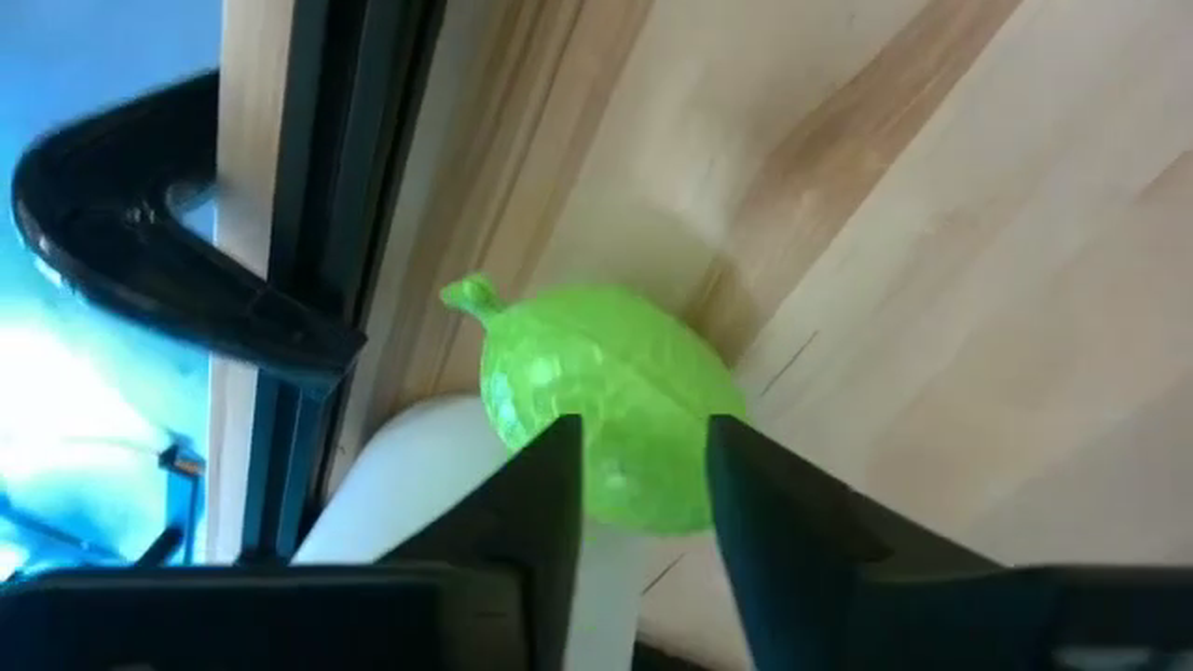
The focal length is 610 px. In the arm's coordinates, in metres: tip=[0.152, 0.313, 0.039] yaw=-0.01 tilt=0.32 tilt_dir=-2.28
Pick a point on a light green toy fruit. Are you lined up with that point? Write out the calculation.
Light green toy fruit: at (589, 355)
Where the gripper would land: (666, 401)
Error right in the image ~ -0.016 m
Error up in the image ~ 0.007 m
Image right, in the arm's axes = (cos(yaw), sin(yaw)) = (cos(-0.01), sin(-0.01)) = (1.000, -0.010)
Image up, in the arm's axes = (-sin(yaw), cos(yaw)) = (0.010, 1.000)
Move = error right * image right + error up * image up = -0.016 * (1.000, -0.010) + 0.007 * (0.010, 1.000) = (-0.016, 0.007) m
New position = tip + move = (0.152, 0.313) + (-0.016, 0.007) = (0.136, 0.320) m
Distance to move = sqrt((-0.016)**2 + 0.007**2) = 0.017 m
Lined up (within 0.02 m)? 0.017 < 0.02, so yes
